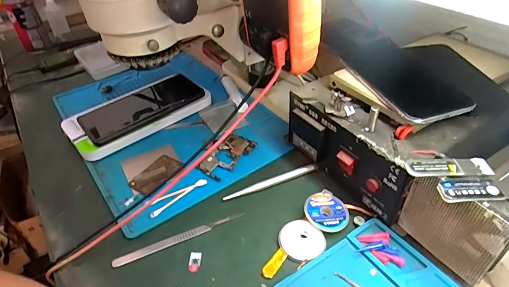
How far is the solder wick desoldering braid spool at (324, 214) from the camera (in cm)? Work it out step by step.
Opposite edges: (303, 211), (348, 211)
Real size ≈ 4.6 cm
Size in the image = 348 - 303 = 45 px
Focal length ≈ 350 px
Depth = focal length * real size / size in the image = 350 * 4.6 / 45 = 35.8 cm
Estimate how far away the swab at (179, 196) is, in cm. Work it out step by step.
Opposite edges: (149, 216), (205, 179)
Real size ≈ 7.6 cm
Size in the image = sqrt((205 - 149)^2 + (216 - 179)^2) = 67 px
Depth = focal length * real size / size in the image = 350 * 7.6 / 67 = 39.7 cm
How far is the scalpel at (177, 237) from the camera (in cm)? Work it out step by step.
Opposite edges: (111, 265), (242, 213)
Real size ≈ 14.4 cm
Size in the image = sqrt((242 - 111)^2 + (265 - 213)^2) = 141 px
Depth = focal length * real size / size in the image = 350 * 14.4 / 141 = 35.7 cm
